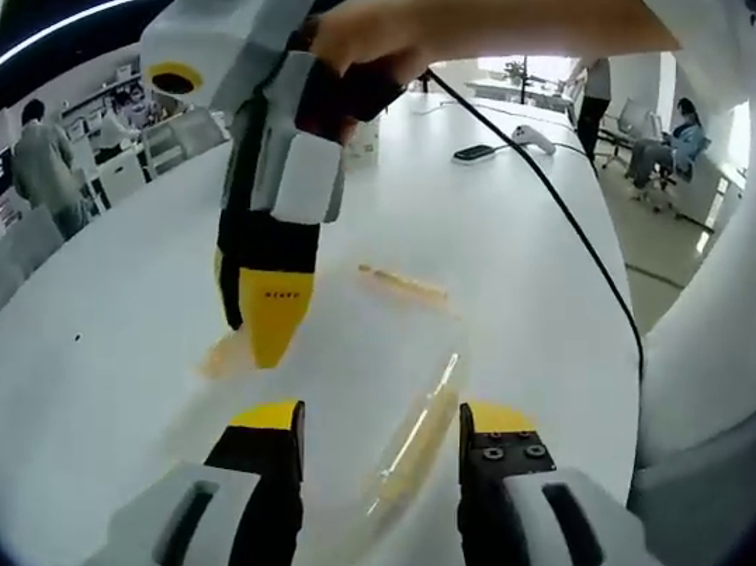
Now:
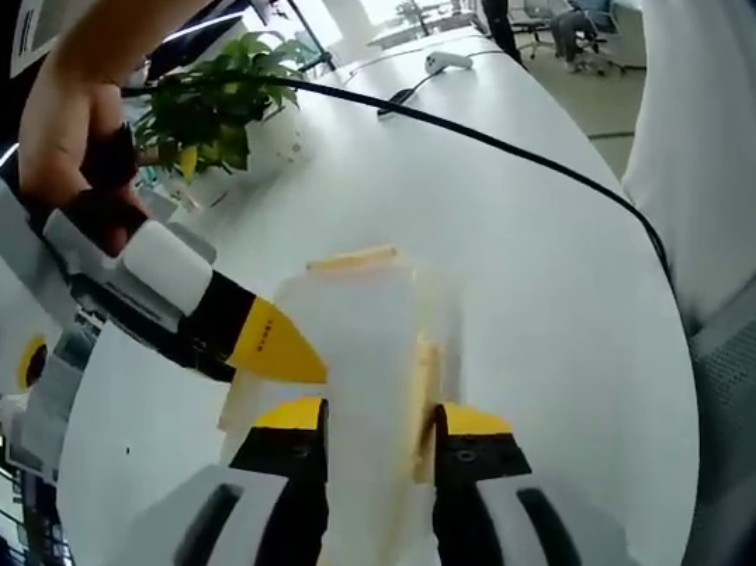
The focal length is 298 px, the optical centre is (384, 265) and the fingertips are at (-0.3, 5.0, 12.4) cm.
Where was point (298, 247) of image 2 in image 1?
[350, 242]
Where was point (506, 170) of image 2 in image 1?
[545, 262]
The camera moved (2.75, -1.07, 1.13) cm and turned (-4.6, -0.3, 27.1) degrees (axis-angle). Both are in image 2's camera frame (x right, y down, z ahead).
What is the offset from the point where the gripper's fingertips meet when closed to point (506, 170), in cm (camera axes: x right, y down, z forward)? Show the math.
Match in image 1: (545, 262)
Lens distortion: too large to triangulate
Estimated depth ≈ 28.9 cm
Right of the camera ≈ 13.2 cm
Down from the camera ≈ -10.2 cm
Offset = (right, down, depth) − fingertips = (13.2, -10.2, 28.9) − (-0.3, 5.0, 12.4) = (13.5, -15.2, 16.5) cm
Would the fingertips close on that exact spot? no
